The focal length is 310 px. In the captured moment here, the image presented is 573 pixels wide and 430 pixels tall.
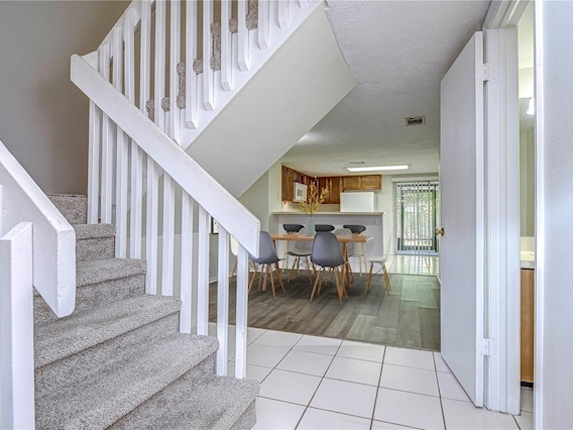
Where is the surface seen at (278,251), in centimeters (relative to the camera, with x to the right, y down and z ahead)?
(-15, 72, 615)

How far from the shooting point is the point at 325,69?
2.22 meters

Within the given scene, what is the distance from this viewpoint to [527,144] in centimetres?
267

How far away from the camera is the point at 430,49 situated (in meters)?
2.08

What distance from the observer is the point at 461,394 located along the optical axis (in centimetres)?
179

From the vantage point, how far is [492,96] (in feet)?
5.33

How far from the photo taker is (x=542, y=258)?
0.93 meters

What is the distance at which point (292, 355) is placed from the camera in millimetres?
2300

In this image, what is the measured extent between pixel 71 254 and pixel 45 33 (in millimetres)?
2518

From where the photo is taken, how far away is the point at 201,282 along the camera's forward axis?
5.29 feet

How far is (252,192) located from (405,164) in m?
3.01

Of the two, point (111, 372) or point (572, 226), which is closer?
point (572, 226)

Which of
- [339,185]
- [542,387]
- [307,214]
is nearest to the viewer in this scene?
[542,387]

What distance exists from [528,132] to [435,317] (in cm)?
190

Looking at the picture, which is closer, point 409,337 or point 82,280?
point 82,280

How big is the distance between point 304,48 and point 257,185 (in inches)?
156

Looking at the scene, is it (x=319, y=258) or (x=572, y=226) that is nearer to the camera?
(x=572, y=226)

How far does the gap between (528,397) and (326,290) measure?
2673 mm

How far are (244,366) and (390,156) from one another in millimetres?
4734

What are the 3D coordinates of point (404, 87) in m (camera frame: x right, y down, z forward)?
(1.02, -1.10, 2.69)

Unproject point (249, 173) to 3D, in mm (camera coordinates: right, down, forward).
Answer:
(-317, -362, 2723)

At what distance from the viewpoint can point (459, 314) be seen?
74.3 inches

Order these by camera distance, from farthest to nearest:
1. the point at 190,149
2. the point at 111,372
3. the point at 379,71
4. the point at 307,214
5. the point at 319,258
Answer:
the point at 307,214, the point at 319,258, the point at 379,71, the point at 190,149, the point at 111,372
